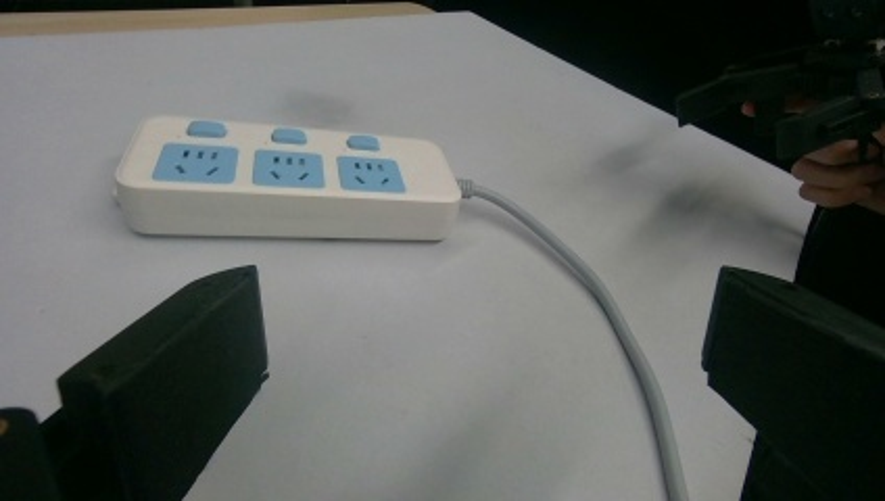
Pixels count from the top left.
The distance between the lens and the power strip at <216, 178> is 8.4 in.
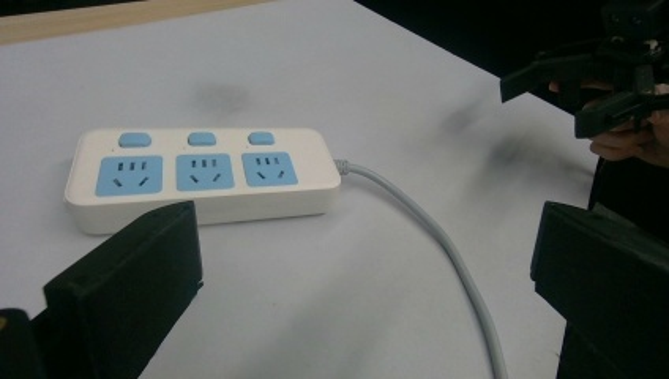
The distance between the lens and the power strip at <254, 174> is 9.1 in.
